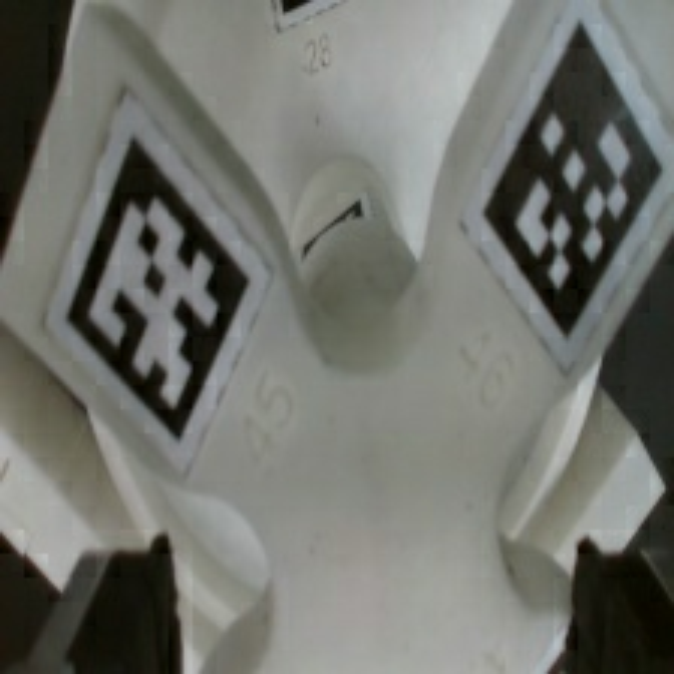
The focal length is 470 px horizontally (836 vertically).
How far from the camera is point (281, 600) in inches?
3.32

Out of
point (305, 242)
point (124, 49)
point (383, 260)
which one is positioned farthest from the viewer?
point (305, 242)

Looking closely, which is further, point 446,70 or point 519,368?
point 446,70

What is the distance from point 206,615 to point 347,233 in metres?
0.123

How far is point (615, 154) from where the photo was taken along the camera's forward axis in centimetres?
7.0

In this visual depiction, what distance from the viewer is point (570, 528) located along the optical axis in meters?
0.187

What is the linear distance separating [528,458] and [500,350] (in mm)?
139

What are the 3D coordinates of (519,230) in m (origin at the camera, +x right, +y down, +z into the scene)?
(0.027, -0.009, 0.072)

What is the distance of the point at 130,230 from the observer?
0.232 ft

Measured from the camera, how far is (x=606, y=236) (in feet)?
0.239

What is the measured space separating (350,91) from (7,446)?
5.55 inches

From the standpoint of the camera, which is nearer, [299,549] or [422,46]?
[299,549]

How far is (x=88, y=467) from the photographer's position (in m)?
0.186

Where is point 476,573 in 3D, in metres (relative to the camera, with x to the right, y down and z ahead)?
(0.024, 0.024, 0.085)

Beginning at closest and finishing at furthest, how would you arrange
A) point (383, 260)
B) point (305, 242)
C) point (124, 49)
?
1. point (124, 49)
2. point (383, 260)
3. point (305, 242)

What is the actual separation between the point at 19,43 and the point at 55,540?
0.328ft

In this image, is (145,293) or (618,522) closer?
(145,293)

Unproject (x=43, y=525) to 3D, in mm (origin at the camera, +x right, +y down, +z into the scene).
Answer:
(-108, 39, 173)

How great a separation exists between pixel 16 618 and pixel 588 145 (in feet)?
0.808

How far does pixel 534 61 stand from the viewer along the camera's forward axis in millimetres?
67

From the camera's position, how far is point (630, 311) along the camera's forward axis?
0.200 m

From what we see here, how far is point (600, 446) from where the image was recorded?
0.189 metres
